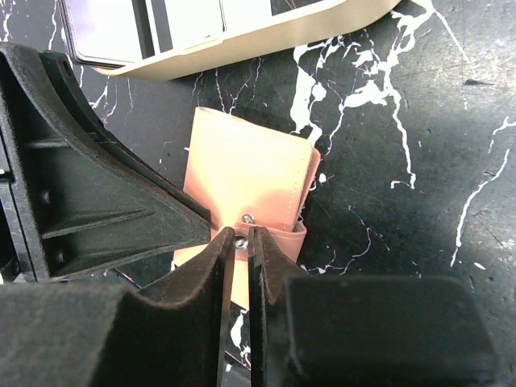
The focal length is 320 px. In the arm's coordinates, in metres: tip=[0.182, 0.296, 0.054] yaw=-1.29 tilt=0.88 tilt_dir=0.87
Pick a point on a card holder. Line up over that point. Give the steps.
Card holder: at (251, 172)
Where the gripper would land: (265, 221)
Gap right in the picture: about -0.007 m
Gap up in the picture: about 0.026 m
Picture right, in the arm's axes = (cos(yaw), sin(yaw)) = (cos(-1.29), sin(-1.29)) = (0.277, -0.961)
Picture up, in the arm's axes = (-sin(yaw), cos(yaw)) = (0.961, 0.277)
Move = gap right * picture right + gap up * picture up = -0.007 * (0.277, -0.961) + 0.026 * (0.961, 0.277) = (0.023, 0.014) m
Target = tip + move = (0.182, 0.296) + (0.023, 0.014) = (0.205, 0.310) m
Length of the move = sqrt(0.023^2 + 0.014^2) = 0.027 m
Already lined up (within 0.02 m)? 0.027 >= 0.02, so no
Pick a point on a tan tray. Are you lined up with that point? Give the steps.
Tan tray: at (325, 19)
Where the gripper would land: (265, 221)
Gap right in the picture: about 0.036 m
Gap up in the picture: about 0.089 m
Picture right, in the arm's axes = (cos(yaw), sin(yaw)) = (cos(-1.29), sin(-1.29)) = (0.277, -0.961)
Picture up, in the arm's axes = (-sin(yaw), cos(yaw)) = (0.961, 0.277)
Move = gap right * picture right + gap up * picture up = 0.036 * (0.277, -0.961) + 0.089 * (0.961, 0.277) = (0.096, -0.010) m
Target = tip + move = (0.182, 0.296) + (0.096, -0.010) = (0.278, 0.286) m
Length of the move = sqrt(0.096^2 + (-0.010)^2) = 0.097 m
Lined up (within 0.02 m)? 0.097 >= 0.02, so no
